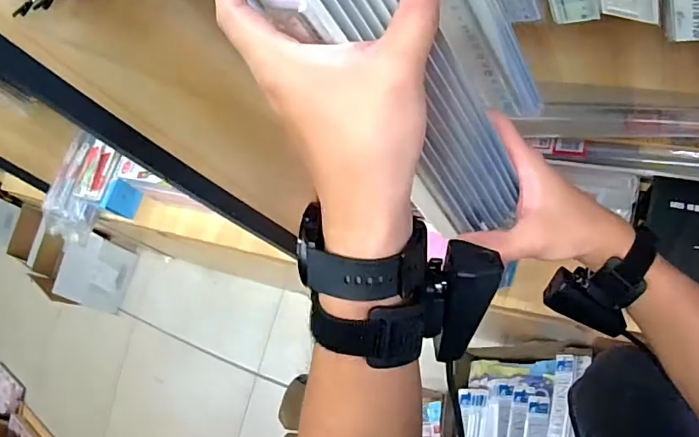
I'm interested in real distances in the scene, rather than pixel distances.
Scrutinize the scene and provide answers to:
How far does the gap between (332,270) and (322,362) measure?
65mm

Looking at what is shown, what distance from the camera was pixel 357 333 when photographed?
0.831 ft

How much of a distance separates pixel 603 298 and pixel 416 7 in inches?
10.57

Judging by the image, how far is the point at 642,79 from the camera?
1.900 feet

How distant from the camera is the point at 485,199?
0.333 meters

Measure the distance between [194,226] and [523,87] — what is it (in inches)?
29.80

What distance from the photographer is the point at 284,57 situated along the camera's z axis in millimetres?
224

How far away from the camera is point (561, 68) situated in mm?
627

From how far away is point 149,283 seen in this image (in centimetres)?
166.2

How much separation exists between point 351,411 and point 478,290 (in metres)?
0.097

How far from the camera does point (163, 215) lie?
105.3cm

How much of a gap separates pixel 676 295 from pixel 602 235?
0.230 feet

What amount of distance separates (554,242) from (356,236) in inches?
6.24

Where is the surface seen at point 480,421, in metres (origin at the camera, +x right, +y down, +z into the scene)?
(0.209, 0.335, 0.797)

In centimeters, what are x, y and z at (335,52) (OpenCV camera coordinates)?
(-0.7, -7.2, 21.9)

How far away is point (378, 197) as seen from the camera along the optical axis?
0.742ft

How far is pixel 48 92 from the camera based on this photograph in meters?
0.469

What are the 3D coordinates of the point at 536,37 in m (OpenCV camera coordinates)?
(0.228, -0.230, 0.598)
